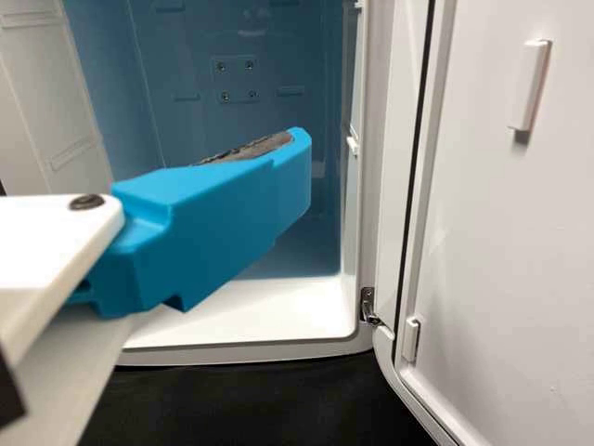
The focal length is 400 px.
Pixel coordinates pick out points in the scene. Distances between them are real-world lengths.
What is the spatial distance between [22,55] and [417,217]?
0.26 m

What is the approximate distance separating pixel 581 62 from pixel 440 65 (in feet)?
0.22

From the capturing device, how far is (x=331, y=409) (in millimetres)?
315

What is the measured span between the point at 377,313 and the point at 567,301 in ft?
0.50

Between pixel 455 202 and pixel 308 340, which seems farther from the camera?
pixel 308 340

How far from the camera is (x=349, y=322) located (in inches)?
13.82

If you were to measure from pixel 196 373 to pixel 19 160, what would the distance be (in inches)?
8.46

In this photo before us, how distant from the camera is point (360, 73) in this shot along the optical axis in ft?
0.82

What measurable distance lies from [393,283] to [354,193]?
0.07 metres

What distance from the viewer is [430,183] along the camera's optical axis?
0.763 ft

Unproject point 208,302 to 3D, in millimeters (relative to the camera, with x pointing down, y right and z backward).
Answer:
(76, -82, -392)

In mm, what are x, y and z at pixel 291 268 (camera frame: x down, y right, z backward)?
(47, -1, -427)

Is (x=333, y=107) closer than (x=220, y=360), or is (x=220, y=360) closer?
(x=220, y=360)

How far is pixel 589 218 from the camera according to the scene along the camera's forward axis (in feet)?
0.52

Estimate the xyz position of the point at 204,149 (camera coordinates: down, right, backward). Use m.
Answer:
(-0.088, -0.105, -0.478)

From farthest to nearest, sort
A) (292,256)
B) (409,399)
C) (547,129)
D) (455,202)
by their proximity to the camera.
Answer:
(292,256), (409,399), (455,202), (547,129)

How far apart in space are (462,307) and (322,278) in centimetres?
18.8

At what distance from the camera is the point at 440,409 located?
27.2 centimetres

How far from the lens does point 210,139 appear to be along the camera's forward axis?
47.3 cm

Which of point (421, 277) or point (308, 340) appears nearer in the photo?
point (421, 277)

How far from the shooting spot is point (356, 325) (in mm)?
340

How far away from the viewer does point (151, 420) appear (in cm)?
31.9

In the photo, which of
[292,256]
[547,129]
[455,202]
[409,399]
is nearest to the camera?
[547,129]
